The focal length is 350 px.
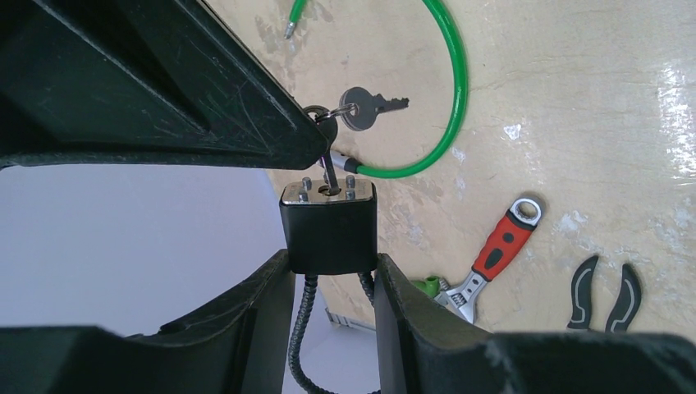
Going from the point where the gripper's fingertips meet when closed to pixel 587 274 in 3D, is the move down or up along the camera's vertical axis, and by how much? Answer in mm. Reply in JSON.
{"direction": "down", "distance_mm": 51}

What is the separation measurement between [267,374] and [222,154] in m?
0.063

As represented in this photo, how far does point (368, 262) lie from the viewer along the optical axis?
0.127 metres

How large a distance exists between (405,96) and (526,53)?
142mm

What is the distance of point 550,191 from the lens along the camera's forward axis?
355mm

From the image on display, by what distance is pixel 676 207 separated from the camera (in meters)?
0.289

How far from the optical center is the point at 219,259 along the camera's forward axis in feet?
2.334

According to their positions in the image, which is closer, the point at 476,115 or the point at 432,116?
the point at 476,115

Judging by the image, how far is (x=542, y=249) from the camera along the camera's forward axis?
0.388m

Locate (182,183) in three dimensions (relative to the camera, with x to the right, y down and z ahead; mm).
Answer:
(-328, -32, 674)

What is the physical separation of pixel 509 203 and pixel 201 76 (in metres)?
0.370

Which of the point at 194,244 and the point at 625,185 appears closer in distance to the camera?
the point at 625,185

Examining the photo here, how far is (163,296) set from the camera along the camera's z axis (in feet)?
2.105

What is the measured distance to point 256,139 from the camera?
0.104 meters

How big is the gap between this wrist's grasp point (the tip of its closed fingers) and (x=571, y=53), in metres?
0.281

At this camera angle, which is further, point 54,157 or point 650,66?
point 650,66

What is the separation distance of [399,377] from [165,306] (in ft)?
2.271

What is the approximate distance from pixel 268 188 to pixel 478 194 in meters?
0.502

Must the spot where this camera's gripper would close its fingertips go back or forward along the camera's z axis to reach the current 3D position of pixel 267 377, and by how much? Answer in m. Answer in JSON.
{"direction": "back", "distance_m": 0.055}

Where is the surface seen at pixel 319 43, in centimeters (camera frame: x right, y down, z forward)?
(-4.6, -21.4, 48.0)

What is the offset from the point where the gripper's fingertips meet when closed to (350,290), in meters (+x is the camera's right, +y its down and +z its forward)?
(0.002, 0.159, 0.572)

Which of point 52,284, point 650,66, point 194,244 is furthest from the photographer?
point 194,244

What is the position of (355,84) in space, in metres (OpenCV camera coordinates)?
(0.003, -0.154, 0.468)

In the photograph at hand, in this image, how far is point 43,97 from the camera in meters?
0.089

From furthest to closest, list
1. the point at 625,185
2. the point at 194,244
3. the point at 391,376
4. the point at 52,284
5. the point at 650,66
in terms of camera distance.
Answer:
the point at 194,244 → the point at 52,284 → the point at 625,185 → the point at 650,66 → the point at 391,376

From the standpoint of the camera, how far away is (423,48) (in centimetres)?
38.0

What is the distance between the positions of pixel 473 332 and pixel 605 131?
315 millimetres
